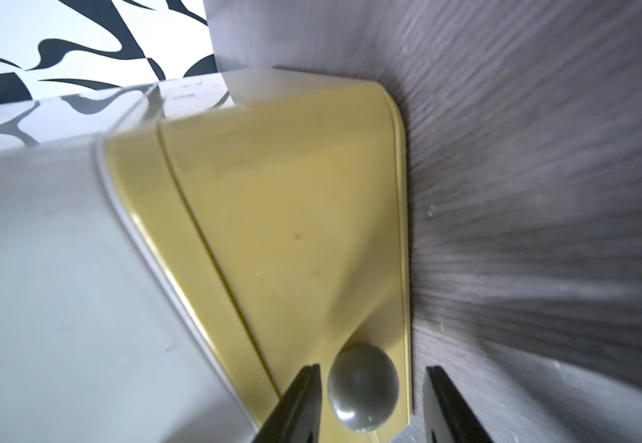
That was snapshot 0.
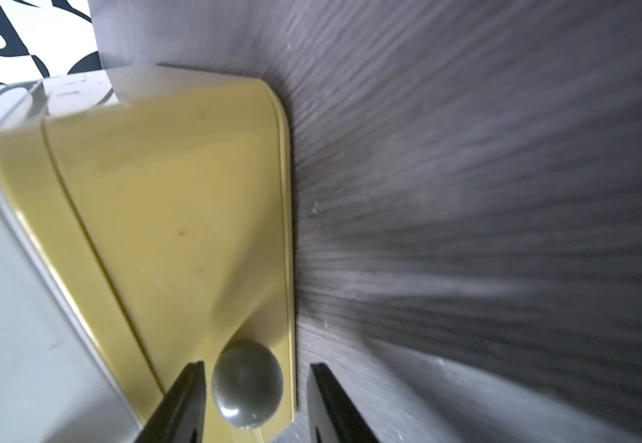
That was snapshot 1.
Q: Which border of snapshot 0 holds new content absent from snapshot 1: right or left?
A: Left
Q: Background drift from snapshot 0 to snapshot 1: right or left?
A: Left
